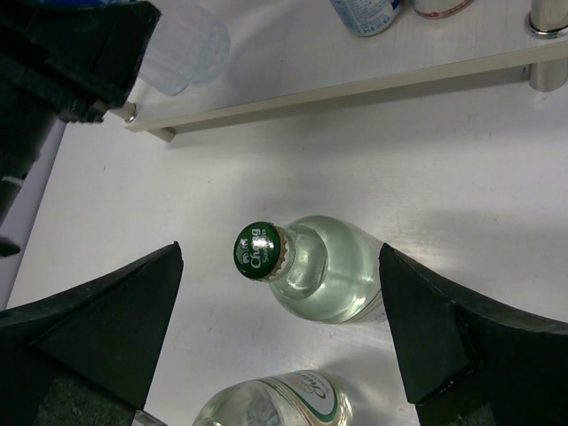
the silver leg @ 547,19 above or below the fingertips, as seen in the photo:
above
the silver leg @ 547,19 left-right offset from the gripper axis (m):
right by 0.157
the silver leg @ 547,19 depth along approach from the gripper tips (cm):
14.0
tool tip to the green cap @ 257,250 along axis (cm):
0.5
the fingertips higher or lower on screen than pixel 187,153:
lower
